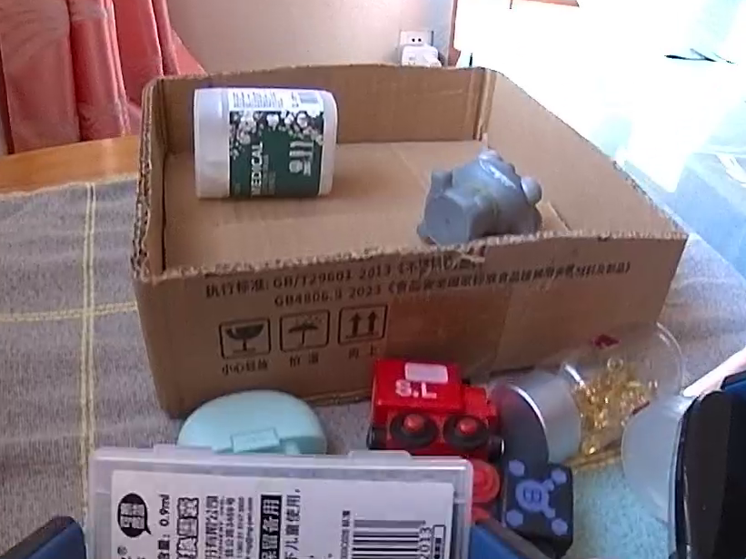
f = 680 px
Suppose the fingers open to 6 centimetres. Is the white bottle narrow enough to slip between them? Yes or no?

No.

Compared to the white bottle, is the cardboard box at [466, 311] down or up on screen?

Down.

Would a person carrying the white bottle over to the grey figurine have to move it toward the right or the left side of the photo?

Right.

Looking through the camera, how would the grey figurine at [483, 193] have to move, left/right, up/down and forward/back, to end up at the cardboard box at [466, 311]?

2.7 centimetres to the left, then 6.6 centimetres down, then 5.3 centimetres back.

